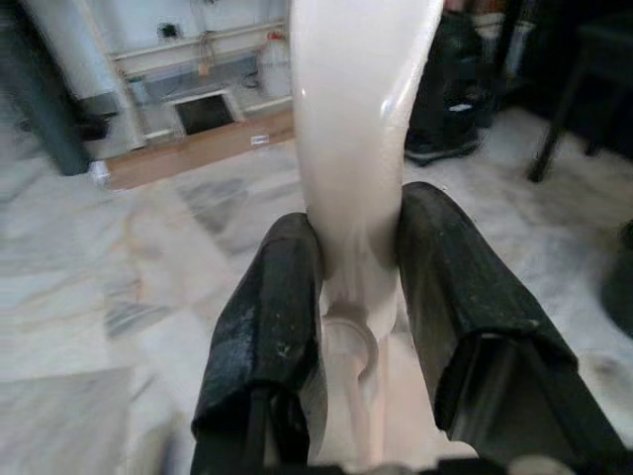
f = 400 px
camera-nearest of point (80, 392) and point (399, 14) = point (399, 14)
distant one of point (327, 96), point (519, 256) = point (519, 256)
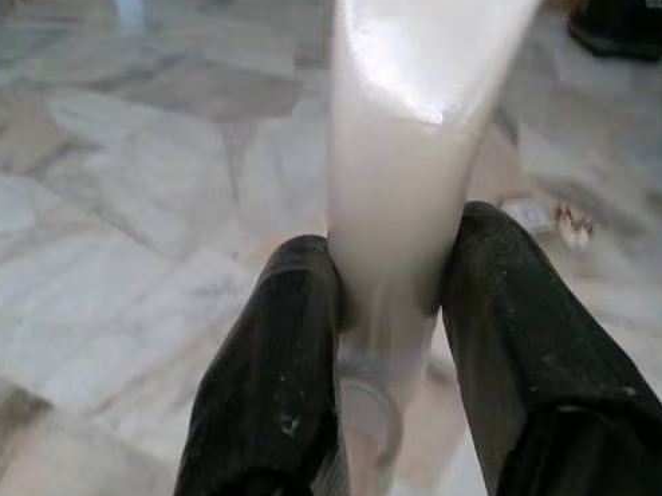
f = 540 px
camera-nearest of point (117, 278) and point (424, 35) = point (424, 35)
distant one of point (42, 472), point (56, 251) = point (56, 251)
